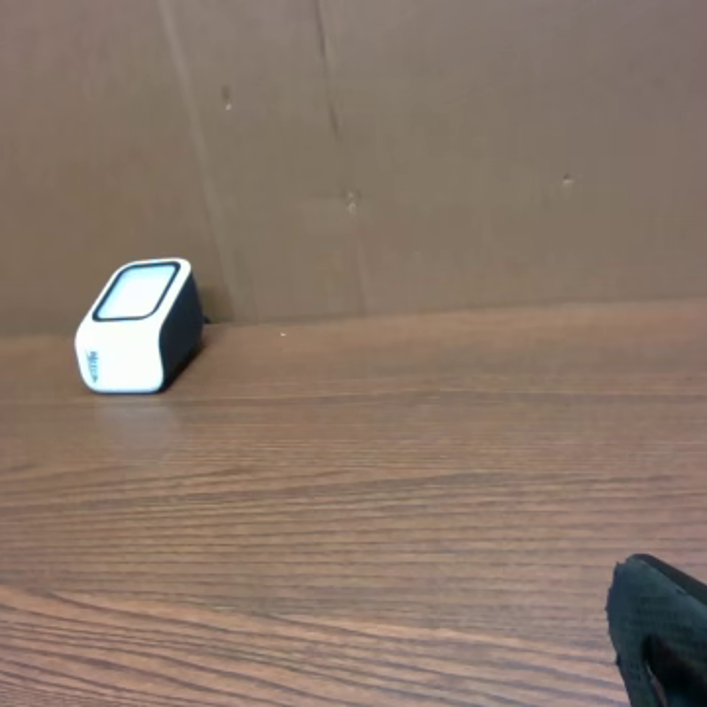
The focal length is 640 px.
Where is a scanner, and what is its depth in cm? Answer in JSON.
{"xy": [138, 326], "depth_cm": 56.7}
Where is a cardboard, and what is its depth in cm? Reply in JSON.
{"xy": [572, 136], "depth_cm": 53.0}
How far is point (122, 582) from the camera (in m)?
0.368
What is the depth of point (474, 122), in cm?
54.6
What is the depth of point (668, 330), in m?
0.512
